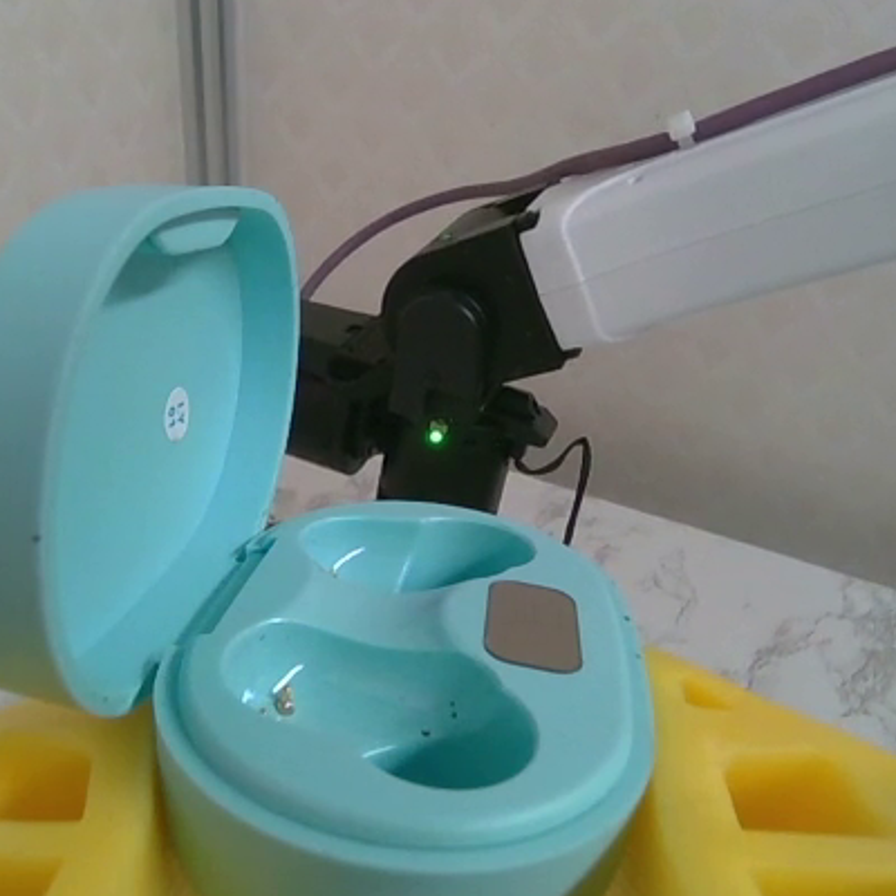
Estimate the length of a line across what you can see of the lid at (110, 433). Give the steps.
Physical size ≈ 3.9 cm
Edge pixels: (72, 703), (146, 188)
Size in the image = √((146 − 72)² + (703 − 188)²) = 520 px
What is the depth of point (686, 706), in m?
0.075
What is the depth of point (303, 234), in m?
0.778
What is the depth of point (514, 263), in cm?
31.1
